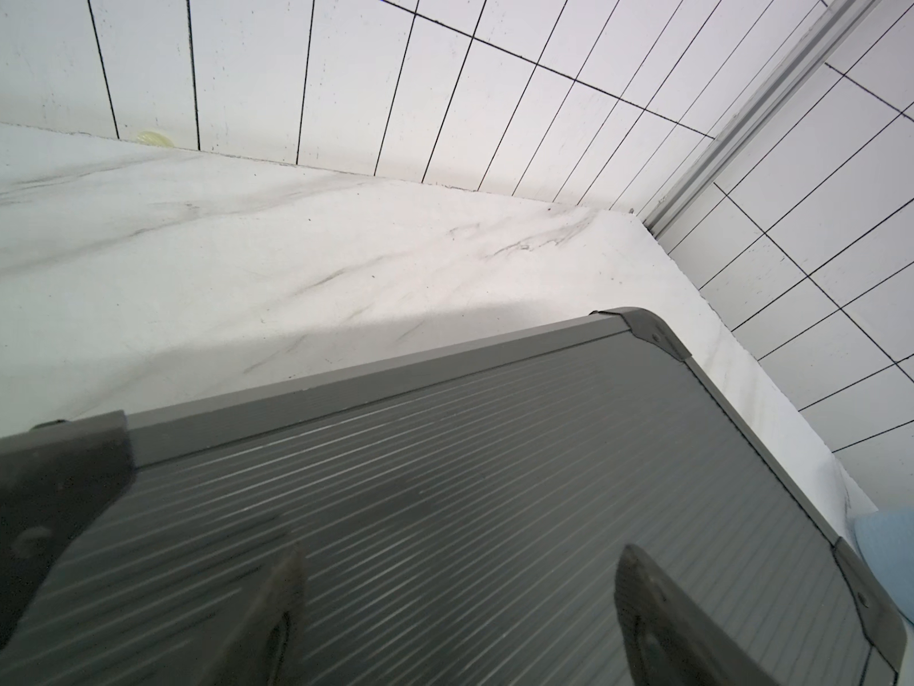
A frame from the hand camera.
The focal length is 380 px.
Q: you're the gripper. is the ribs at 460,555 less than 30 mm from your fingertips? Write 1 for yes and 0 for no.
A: 1
